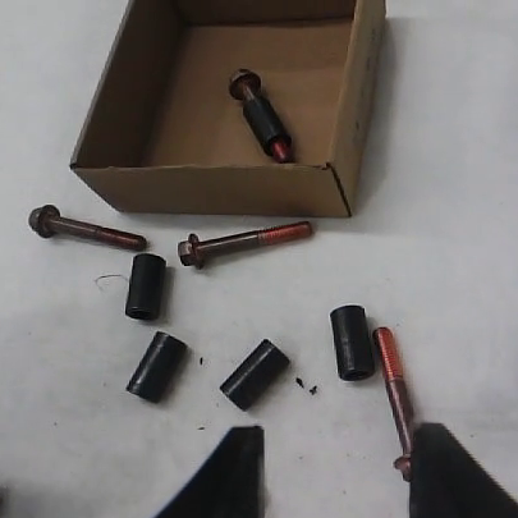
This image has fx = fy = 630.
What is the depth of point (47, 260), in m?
0.379
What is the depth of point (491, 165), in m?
0.343
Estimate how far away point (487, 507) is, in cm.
7.8
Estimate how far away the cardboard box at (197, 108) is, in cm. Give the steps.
Actual size ≈ 15.7 cm
Edges: (91, 108), (370, 108)
Apparent size = 370 - 91 = 279 px
Depth = focal length × actual size / apparent size = 630 × 15.7 / 279 = 35.5 cm
